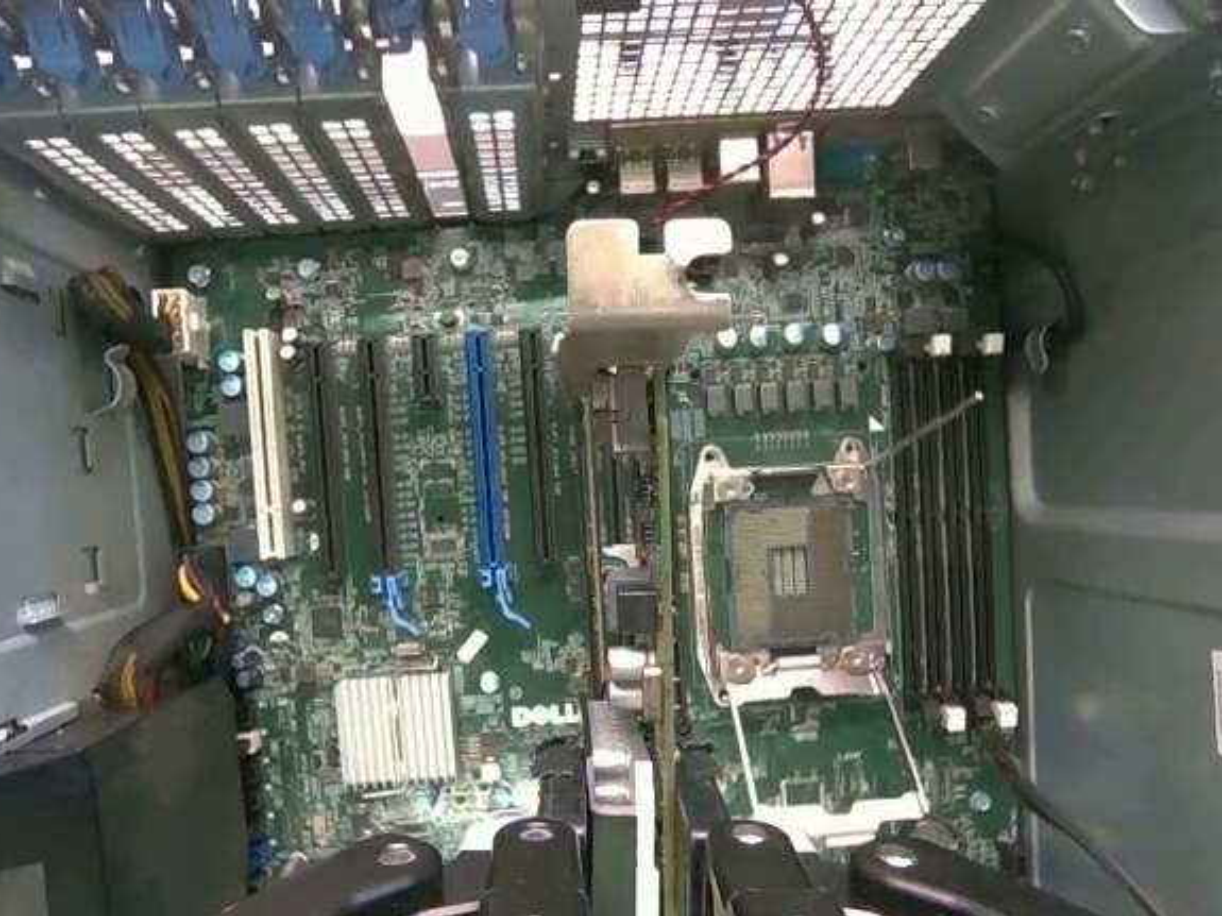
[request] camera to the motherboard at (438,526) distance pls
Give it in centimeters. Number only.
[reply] 32.6
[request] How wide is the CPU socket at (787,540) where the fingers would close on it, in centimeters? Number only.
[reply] 7.7
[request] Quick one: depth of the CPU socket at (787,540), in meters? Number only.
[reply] 0.329
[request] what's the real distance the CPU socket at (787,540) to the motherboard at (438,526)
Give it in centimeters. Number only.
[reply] 13.6
